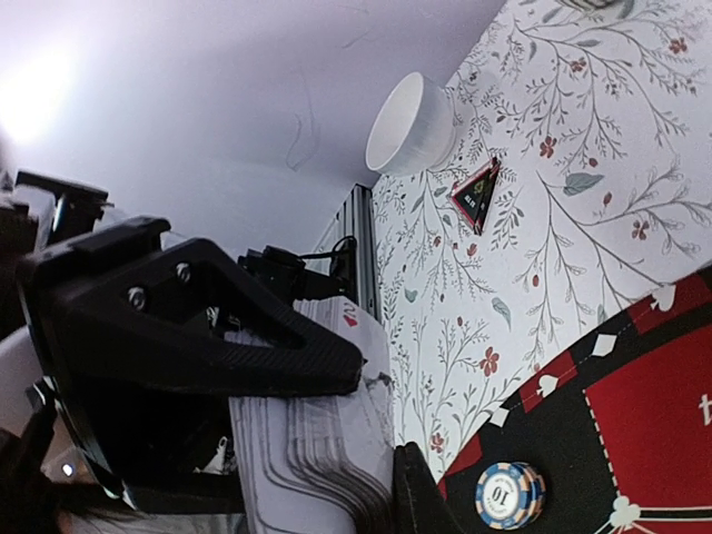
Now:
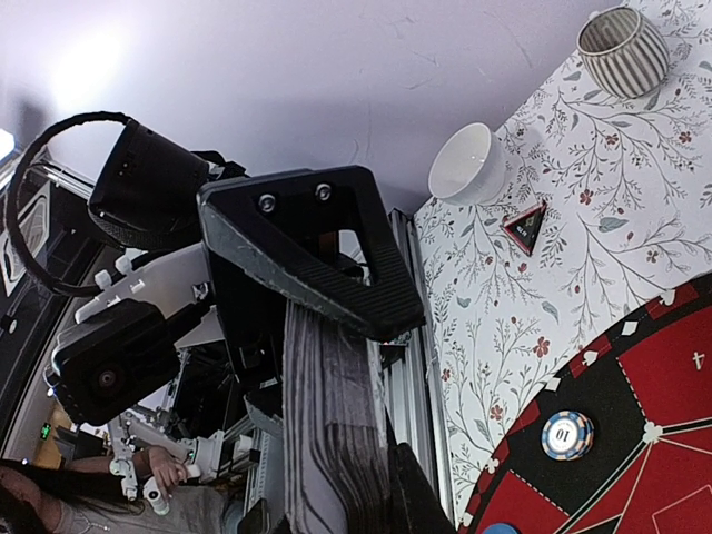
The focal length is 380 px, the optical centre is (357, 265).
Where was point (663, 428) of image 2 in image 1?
[641, 510]
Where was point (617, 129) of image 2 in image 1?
[585, 51]
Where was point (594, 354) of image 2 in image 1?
[553, 380]
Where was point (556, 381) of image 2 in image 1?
[504, 412]
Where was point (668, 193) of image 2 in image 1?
[659, 129]
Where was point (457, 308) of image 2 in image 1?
[405, 303]
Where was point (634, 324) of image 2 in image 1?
[611, 339]
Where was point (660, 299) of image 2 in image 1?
[652, 301]
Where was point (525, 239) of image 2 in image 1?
[473, 212]
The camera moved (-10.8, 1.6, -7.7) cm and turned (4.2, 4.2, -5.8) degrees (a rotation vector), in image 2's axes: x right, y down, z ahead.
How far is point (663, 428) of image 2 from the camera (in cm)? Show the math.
Same point in image 1: (641, 510)
Lens distortion: too large to triangulate
Estimated depth ≈ 19.0 cm
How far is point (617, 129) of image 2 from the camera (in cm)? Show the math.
Same point in image 1: (585, 51)
Lens distortion: too large to triangulate
Estimated depth ≈ 32.9 cm
